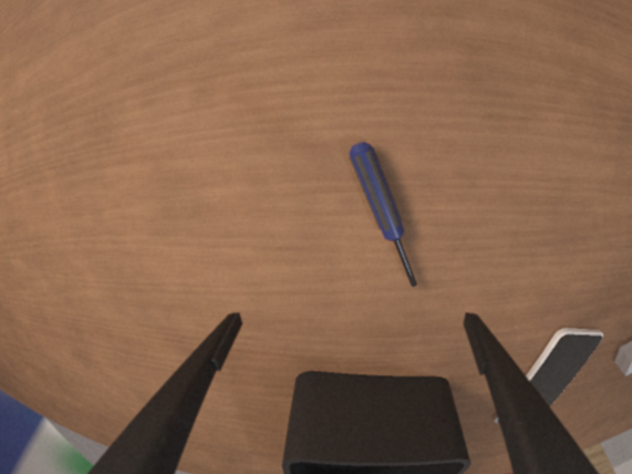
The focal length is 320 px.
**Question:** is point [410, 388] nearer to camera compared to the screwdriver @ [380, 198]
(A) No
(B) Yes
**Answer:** A

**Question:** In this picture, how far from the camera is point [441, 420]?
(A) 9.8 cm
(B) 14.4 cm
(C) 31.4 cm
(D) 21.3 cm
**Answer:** D

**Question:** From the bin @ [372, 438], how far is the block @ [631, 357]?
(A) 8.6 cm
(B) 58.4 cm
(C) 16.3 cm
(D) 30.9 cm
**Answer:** D

